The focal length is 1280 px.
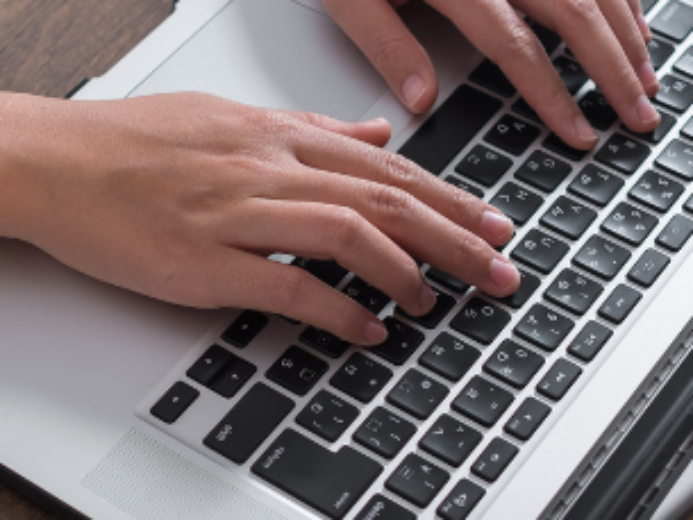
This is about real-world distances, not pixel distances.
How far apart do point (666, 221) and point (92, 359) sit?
0.94 feet

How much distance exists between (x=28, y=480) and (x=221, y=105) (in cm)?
21

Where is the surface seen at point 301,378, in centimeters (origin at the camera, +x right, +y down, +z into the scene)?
(-2, 5, 57)

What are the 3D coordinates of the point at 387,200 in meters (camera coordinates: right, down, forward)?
(0.02, -0.03, 0.60)

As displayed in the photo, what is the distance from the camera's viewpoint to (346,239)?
0.58 metres

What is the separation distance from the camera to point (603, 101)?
698mm

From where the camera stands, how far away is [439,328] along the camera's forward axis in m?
0.59

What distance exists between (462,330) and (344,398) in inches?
2.7

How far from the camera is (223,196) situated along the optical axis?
1.96ft

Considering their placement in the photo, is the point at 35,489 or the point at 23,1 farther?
the point at 23,1

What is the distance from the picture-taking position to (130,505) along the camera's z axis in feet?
1.73

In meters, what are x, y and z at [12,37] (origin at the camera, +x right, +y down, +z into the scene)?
(-0.19, -0.12, 0.71)

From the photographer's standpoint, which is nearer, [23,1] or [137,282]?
[137,282]

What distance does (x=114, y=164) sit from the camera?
0.60 meters

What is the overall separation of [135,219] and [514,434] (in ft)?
0.65

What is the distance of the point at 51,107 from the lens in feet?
2.05

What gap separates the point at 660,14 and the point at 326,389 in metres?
0.31

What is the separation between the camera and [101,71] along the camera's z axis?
694mm

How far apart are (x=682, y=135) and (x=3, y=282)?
0.35 meters

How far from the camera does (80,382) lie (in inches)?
22.2

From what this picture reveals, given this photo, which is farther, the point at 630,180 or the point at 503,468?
the point at 630,180
